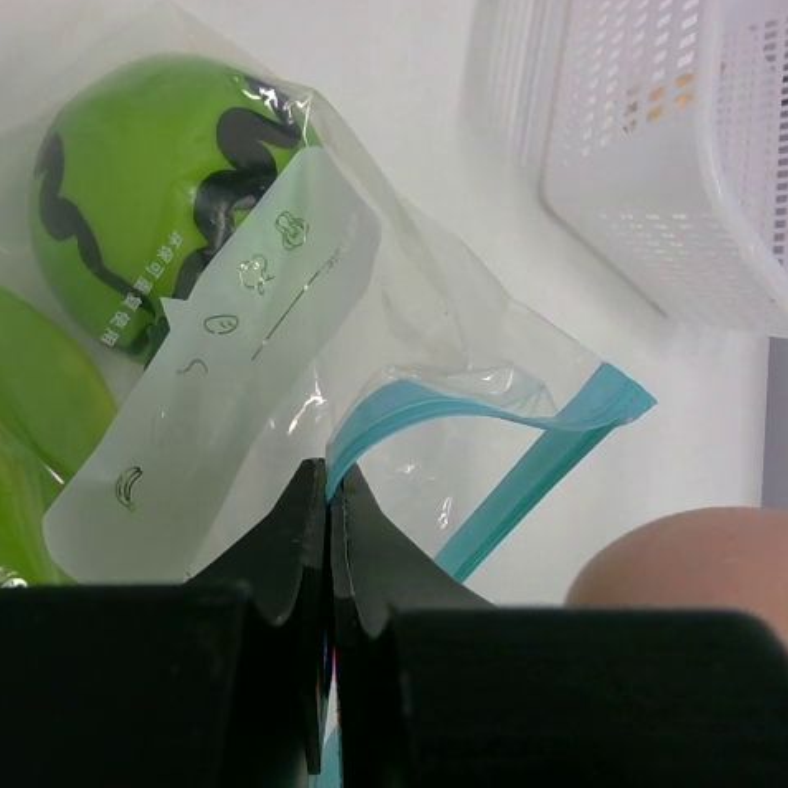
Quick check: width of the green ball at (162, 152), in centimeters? 6.9 cm.
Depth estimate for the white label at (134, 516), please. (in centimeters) 15.6 cm.
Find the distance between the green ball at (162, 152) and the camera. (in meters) 0.139 m.
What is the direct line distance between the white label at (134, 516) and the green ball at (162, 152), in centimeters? 8.4 cm.
